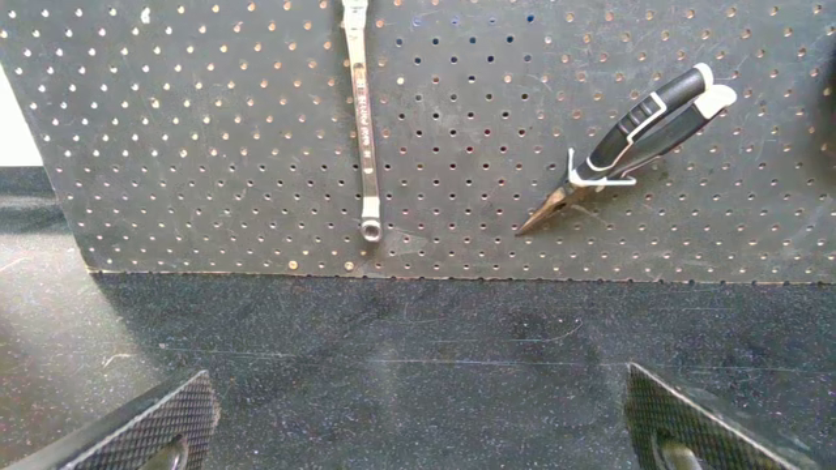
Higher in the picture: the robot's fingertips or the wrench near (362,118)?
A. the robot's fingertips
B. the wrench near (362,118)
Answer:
B.
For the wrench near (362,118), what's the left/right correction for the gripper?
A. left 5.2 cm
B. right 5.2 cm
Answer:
A.
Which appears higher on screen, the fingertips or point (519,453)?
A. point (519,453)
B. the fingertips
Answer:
B.
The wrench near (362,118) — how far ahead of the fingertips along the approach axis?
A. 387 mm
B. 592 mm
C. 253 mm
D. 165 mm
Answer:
C.
